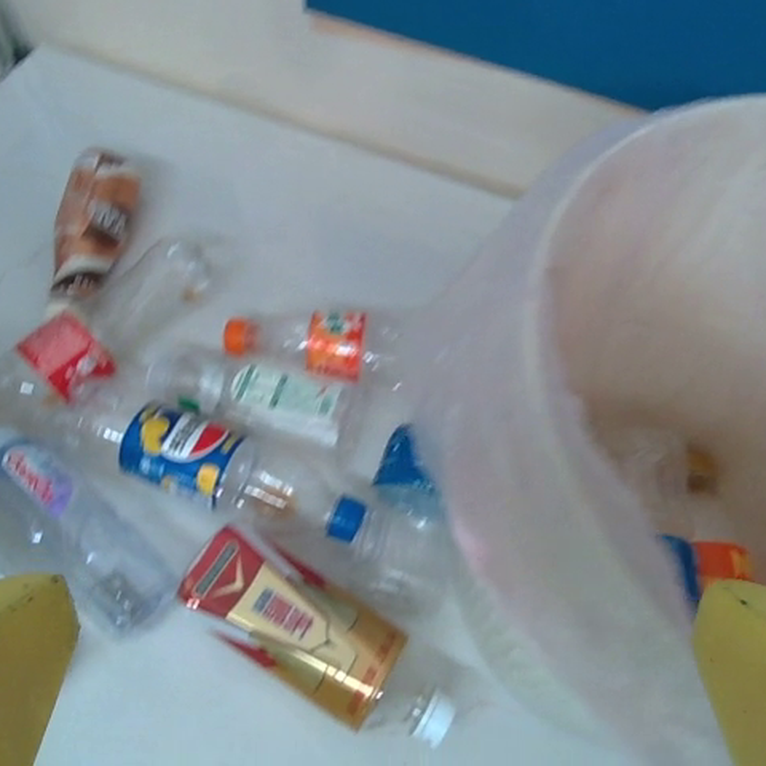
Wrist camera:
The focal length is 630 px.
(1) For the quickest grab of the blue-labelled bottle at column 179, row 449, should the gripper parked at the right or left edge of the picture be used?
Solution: Left.
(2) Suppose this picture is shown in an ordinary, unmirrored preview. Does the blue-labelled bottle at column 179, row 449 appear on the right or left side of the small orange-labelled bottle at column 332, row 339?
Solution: Left.
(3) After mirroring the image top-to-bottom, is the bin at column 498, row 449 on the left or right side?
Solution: Right.
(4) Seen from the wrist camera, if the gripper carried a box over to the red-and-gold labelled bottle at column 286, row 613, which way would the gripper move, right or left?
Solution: Left.
